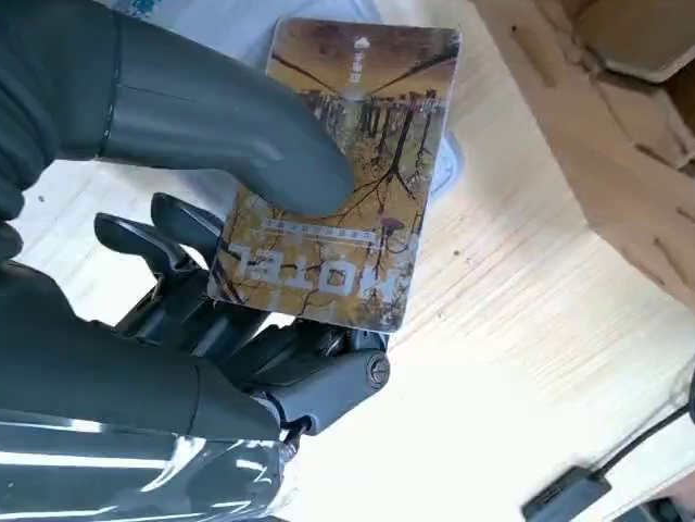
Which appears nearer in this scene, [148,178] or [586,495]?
[148,178]

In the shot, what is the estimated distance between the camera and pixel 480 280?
0.26 metres

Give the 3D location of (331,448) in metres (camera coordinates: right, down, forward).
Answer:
(-0.010, 0.121, 0.301)

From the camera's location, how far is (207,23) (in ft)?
0.53

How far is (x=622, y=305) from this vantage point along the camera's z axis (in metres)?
0.30

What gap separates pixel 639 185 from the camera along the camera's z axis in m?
0.16

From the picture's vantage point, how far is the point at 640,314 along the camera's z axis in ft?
1.02

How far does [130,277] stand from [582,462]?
403 millimetres

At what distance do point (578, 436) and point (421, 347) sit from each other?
207 mm

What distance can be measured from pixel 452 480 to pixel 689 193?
0.30m

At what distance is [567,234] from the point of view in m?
0.26

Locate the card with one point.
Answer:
[377, 196]

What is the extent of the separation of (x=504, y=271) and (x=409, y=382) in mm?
88

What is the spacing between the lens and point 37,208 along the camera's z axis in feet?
0.60

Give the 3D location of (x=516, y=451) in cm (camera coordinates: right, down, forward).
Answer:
(13.4, 15.1, 37.0)

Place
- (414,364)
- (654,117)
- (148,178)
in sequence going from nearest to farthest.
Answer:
1. (654,117)
2. (148,178)
3. (414,364)

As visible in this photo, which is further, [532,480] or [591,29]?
[532,480]

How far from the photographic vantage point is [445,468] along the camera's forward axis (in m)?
0.35
